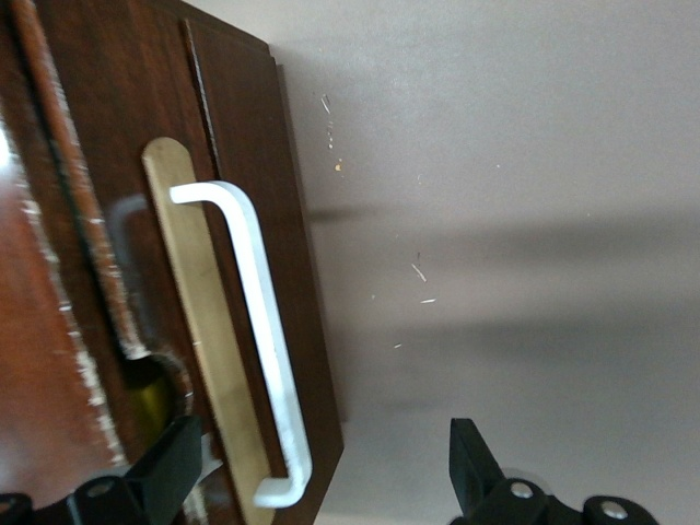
Not the pixel distance, the real one: how far is the white handle at (263,327) from the spot at (165,53)? Measure in metres. Leave out the unit. Answer: 0.130
I need to know if the spot at (569,76) is closer than 0.12 meters to the camera. Answer: nope
